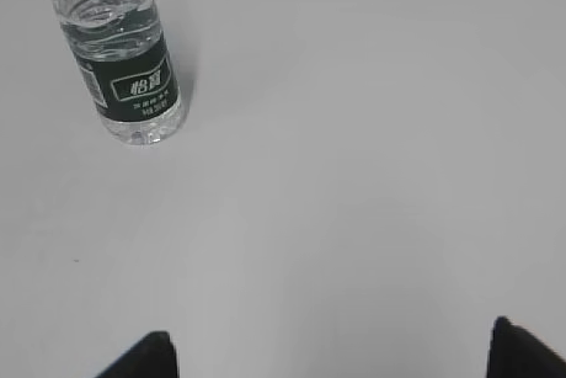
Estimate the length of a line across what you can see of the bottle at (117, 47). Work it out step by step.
Real span ≈ 5.8 cm
Edge pixels: (76, 60), (165, 34)
Span in pixels = √((165 − 76)² + (60 − 34)²) = 93 px
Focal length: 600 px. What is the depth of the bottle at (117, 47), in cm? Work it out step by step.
Distance = focal length × real span ÷ span in pixels = 600 × 5.8 ÷ 93 = 37.4 cm
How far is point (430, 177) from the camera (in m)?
0.44
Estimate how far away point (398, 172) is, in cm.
44.2
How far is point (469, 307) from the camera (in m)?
0.38
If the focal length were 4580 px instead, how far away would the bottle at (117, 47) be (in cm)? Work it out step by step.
Distance = focal length × real span ÷ span in pixels = 4580 × 5.8 ÷ 93 = 285.6 cm
